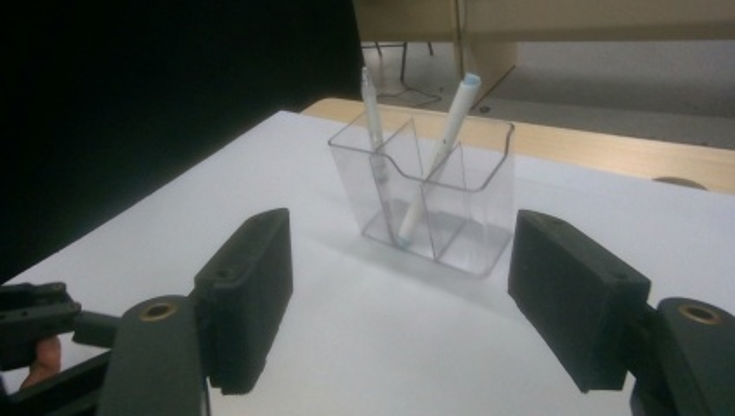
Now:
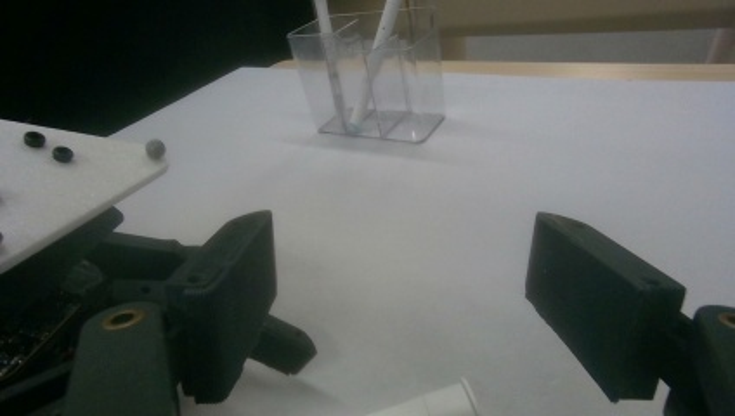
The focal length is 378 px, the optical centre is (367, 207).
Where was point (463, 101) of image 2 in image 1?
[535, 207]
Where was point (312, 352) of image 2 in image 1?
out of view
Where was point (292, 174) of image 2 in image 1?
[330, 302]
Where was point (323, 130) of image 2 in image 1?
[367, 233]
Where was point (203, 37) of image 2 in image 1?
[243, 46]
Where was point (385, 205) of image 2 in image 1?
[442, 387]
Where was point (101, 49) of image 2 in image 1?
[143, 65]
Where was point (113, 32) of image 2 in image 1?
[155, 47]
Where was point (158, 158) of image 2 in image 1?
moved
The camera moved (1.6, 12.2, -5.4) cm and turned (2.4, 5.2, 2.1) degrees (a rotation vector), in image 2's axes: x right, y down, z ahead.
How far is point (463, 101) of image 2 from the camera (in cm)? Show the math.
Same point in image 1: (535, 207)
Lens distortion: small
Corrected for the turn = (535, 207) rotated by (-2.4, -5.2, -2.1) degrees = (496, 217)
Shift in y = 217 − 101 = 116 px
Pixels from centre = 217 − 207 = 10 px
Depth = (focal length × move down − pixels from centre × move ahead) ÷ shift = (378 × 12.2 − 10 × (-5.4)) ÷ 116 = (4611.6 − (-54)) ÷ 116 = 4665.6 ÷ 116 = 40.2 cm
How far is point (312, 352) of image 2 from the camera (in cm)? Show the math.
Same point in image 1: out of view, so can't triangulate
Estimated depth ≈ 17.2 cm
